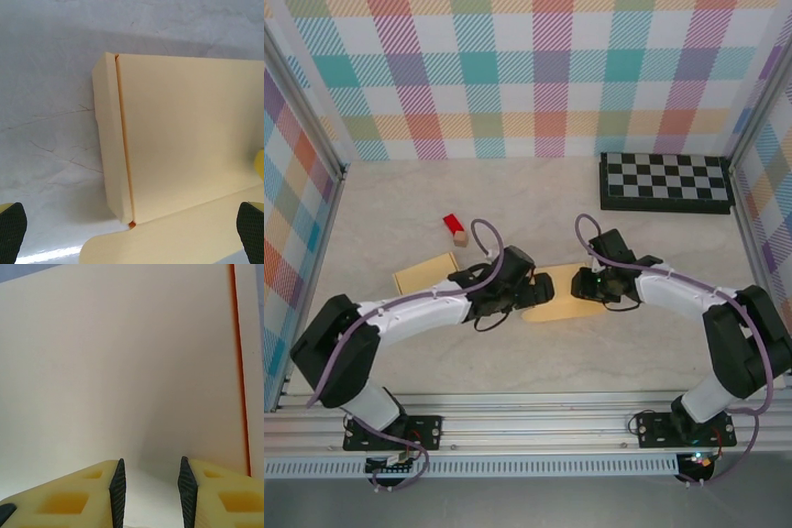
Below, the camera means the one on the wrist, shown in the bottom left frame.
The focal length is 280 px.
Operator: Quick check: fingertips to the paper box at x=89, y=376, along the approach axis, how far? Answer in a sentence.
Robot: I'd say 2.4 centimeters.
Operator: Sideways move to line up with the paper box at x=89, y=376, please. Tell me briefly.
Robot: For the paper box at x=89, y=376: 2.4 centimeters left.
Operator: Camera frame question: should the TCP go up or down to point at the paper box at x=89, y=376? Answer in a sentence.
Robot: It has to go up to point at the paper box at x=89, y=376.
